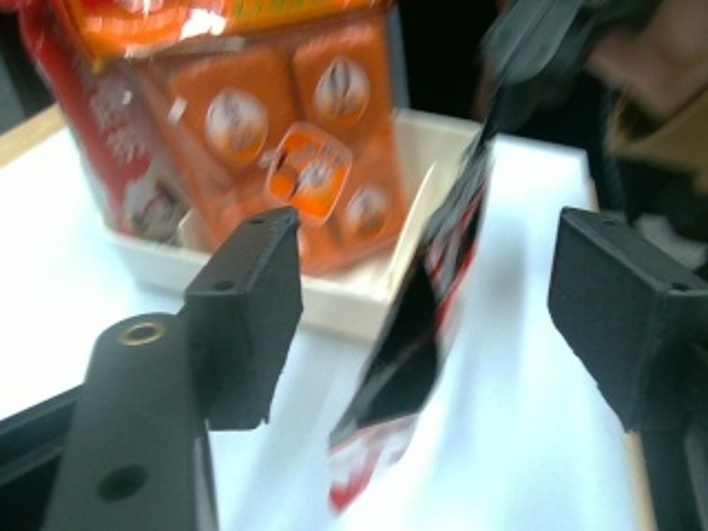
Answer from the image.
[request] Range to the orange bag at pixel (257, 109) (inches)? Number only.
[reply] 10.6
[request] Is the box at pixel (370, 299) more remote from the camera than pixel (215, 308)? (Y/N)
[reply] Y
[request] Please report the distance between the lens and pixel (543, 421). Give it in inches. Number only.
[reply] 10.5
[request] Estimate the distance from the camera to pixel (434, 184). Give it in inches. Number only.
[reply] 13.9
[request] Distance of pixel (45, 98) from the lens (inches)? Number only.
[reply] 51.9
[request] Let me check the distance from the box at pixel (370, 299) to pixel (215, 308). Give it in inches. Number only.
[reply] 7.4
